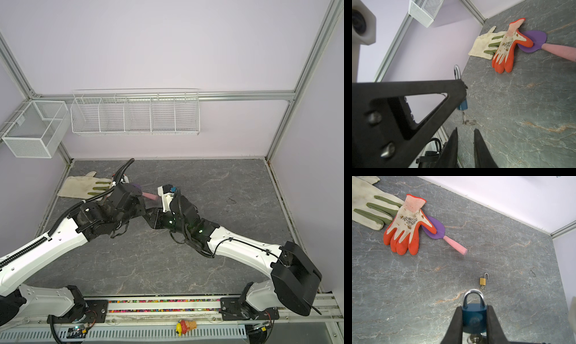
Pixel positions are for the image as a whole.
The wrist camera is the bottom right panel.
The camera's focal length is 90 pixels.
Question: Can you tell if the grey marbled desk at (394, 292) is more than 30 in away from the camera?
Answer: No.

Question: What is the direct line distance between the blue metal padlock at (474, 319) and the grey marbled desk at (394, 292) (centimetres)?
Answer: 30.1 cm.

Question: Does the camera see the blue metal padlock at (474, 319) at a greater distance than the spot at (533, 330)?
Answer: No.

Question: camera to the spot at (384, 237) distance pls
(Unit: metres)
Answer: 0.308 m.

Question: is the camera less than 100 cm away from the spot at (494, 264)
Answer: Yes.

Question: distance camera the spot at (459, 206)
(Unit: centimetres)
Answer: 45.0 cm.

